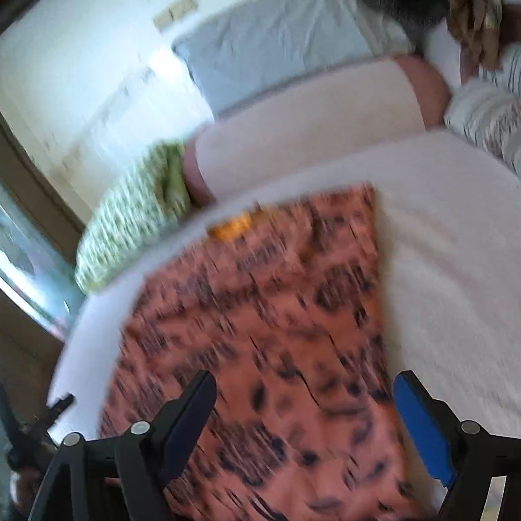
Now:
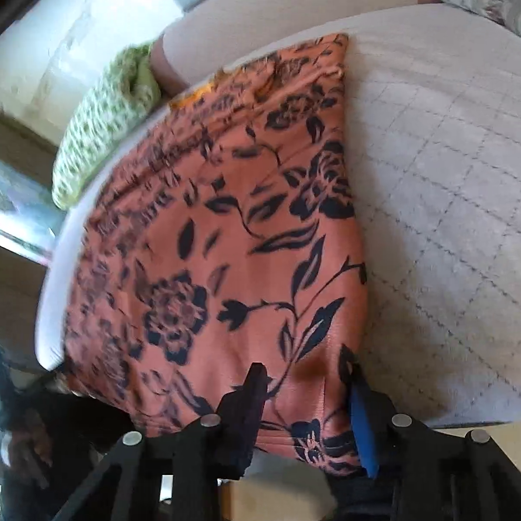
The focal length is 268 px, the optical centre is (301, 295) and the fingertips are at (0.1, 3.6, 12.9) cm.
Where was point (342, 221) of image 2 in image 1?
[385, 403]
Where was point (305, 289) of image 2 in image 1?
[362, 447]
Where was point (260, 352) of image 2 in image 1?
[329, 485]
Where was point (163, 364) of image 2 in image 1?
[239, 486]
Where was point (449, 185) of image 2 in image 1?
[457, 373]
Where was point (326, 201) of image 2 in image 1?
[373, 387]
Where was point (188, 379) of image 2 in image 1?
[264, 499]
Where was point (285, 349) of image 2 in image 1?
[349, 484]
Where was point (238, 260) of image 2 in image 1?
[310, 424]
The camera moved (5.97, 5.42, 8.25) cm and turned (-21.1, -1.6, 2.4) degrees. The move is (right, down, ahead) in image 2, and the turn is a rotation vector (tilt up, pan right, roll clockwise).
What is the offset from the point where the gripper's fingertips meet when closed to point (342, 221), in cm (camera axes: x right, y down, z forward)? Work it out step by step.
In image 1: (385, 403)
Lens distortion: too large to triangulate
Estimated depth ≈ 14.4 cm
Right of the camera ≈ 2.3 cm
Down from the camera ≈ -4.1 cm
Offset = (right, down, depth) - fingertips = (2.3, -4.1, 14.4) - (0.1, 3.6, 12.9) = (2.2, -7.7, 1.5) cm
If I closed now, would that point be between the fingertips? no
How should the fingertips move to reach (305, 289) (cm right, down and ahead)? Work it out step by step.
In image 1: (362, 447)
Lens distortion: too large to triangulate
Estimated depth ≈ 13.9 cm
Right of the camera = (x - centre x) * depth / focal length = (305 - 301) * 13.9 / 268 = 0.2 cm
Down from the camera = (y - centre y) * depth / focal length = (289 - 295) * 13.9 / 268 = -0.3 cm
Offset = (right, down, depth) - fingertips = (0.2, -0.3, 13.9) - (0.1, 3.6, 12.9) = (0.1, -3.9, 1.0) cm
If I closed now, would that point be between the fingertips? no
